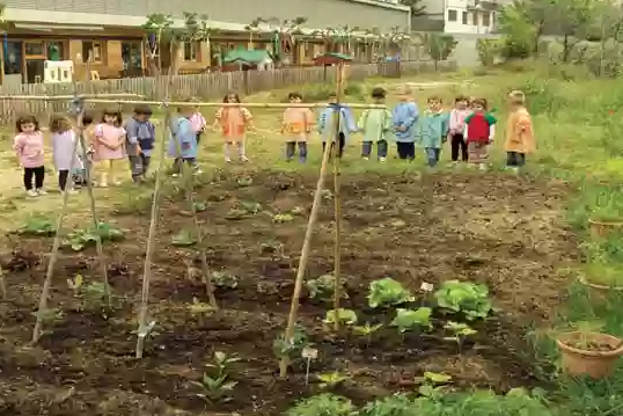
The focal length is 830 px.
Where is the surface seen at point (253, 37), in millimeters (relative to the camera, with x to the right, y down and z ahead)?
(-437, -1271, 6180)

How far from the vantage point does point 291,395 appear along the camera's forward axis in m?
3.58

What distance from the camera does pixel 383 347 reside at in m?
4.05

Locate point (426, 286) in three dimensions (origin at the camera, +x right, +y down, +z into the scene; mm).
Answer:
(626, 428, 4546)

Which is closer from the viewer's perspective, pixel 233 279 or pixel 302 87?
pixel 233 279

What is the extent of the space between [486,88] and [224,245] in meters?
2.45

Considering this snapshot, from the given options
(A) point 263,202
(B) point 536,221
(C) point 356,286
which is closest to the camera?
(C) point 356,286

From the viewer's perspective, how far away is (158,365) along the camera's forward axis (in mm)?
3869

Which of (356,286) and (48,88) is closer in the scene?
(356,286)

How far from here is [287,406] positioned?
350 cm

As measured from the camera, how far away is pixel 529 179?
6561mm

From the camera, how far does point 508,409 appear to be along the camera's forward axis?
313cm

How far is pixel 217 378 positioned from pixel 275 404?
353mm

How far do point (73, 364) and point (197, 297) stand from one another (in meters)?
1.04

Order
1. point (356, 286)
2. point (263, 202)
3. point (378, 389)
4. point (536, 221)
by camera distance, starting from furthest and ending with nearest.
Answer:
point (263, 202), point (536, 221), point (356, 286), point (378, 389)

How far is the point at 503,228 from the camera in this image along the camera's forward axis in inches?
229

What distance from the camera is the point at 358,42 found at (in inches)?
230

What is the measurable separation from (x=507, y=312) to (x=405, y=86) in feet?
9.14

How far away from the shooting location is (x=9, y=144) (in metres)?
6.91

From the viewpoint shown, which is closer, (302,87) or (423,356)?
(423,356)

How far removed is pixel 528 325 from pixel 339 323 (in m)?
0.96

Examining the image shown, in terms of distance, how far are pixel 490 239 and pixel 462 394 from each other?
2.36 meters

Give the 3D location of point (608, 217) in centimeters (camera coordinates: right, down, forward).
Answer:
(183, 6, 517)
